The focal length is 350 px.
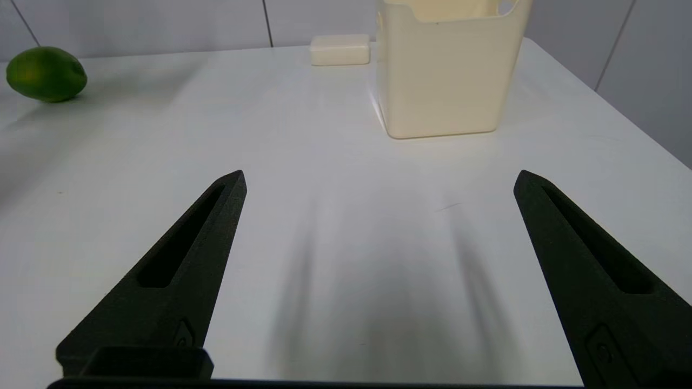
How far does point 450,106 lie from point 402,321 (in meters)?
0.217

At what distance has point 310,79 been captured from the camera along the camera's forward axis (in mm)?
494

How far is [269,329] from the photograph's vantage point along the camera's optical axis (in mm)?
212

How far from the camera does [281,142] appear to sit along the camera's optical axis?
373 millimetres

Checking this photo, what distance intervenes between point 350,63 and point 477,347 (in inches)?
17.03

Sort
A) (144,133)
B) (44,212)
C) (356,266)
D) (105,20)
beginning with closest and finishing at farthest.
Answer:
1. (356,266)
2. (44,212)
3. (144,133)
4. (105,20)

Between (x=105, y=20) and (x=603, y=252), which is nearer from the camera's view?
(x=603, y=252)

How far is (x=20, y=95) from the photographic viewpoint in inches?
18.78

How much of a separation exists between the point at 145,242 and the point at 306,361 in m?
0.163

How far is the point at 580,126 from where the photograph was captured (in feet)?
1.226

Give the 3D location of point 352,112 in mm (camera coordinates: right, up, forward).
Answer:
(7, 101, 417)

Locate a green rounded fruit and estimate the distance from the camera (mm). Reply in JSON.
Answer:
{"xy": [46, 73], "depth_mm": 419}

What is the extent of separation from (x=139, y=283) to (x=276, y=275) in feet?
0.534

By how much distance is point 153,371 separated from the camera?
0.206 ft

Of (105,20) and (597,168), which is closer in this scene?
(597,168)

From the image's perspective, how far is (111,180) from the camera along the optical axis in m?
0.329

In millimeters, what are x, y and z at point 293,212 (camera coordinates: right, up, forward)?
(-44, -13, 290)

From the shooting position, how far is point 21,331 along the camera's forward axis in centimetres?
21.5
